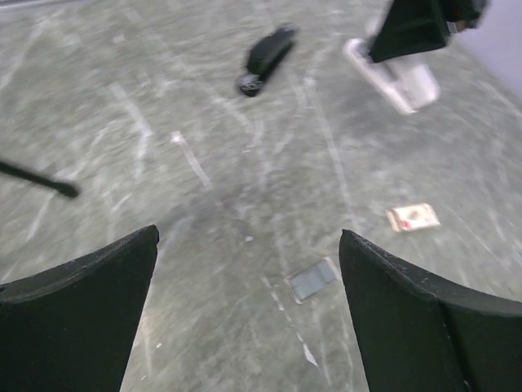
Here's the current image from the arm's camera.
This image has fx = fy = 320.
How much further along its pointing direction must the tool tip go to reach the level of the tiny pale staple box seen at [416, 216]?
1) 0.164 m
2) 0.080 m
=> 1
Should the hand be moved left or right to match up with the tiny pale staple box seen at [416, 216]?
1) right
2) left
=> 1
